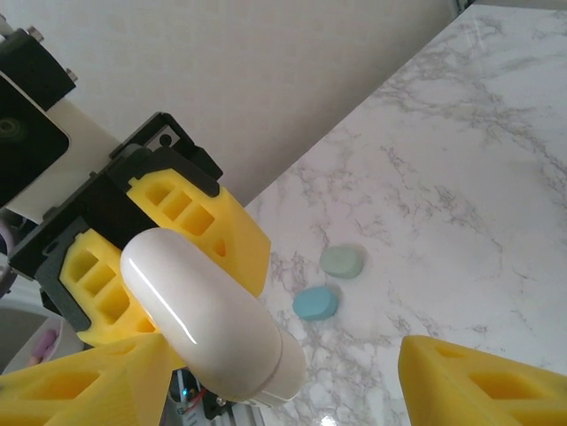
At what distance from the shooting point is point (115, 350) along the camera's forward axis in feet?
0.259

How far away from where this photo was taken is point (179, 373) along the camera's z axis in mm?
522

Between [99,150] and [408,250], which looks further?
[408,250]

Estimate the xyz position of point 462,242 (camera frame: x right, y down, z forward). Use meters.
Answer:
(0.215, 0.032, 0.418)

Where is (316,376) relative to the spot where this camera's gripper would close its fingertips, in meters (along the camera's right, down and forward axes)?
(0.041, 0.164, 0.338)

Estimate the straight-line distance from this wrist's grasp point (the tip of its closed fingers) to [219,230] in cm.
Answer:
4.6

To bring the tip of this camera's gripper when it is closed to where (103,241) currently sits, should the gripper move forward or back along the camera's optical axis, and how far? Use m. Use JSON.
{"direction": "forward", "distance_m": 0.033}

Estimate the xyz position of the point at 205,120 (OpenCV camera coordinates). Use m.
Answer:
(-0.150, -0.182, 0.667)

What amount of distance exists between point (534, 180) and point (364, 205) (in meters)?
0.219

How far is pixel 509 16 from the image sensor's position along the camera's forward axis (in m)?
0.589

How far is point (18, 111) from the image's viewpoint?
0.115 meters

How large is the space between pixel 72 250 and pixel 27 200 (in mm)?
30

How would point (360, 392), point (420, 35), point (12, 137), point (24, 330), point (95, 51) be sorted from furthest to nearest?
1. point (24, 330)
2. point (420, 35)
3. point (95, 51)
4. point (360, 392)
5. point (12, 137)

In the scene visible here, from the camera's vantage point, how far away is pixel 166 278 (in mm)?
86

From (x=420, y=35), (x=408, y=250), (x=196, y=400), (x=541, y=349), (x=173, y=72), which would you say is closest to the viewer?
(x=541, y=349)

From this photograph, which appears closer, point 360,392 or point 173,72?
point 360,392

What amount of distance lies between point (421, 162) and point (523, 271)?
216 millimetres

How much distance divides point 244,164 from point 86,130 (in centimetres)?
60.9

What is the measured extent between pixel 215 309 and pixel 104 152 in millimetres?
110

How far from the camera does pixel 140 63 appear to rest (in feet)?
1.886

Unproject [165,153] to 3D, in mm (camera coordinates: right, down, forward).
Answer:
(-47, -25, 139)

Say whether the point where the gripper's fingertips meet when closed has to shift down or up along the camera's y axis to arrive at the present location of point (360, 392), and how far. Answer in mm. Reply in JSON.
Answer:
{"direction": "down", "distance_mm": 163}

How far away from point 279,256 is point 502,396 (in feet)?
1.718

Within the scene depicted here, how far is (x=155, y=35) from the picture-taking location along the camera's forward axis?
562 mm

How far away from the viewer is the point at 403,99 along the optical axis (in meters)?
0.630

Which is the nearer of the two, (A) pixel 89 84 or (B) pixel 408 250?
(B) pixel 408 250

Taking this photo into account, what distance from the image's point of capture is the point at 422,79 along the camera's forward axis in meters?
0.631
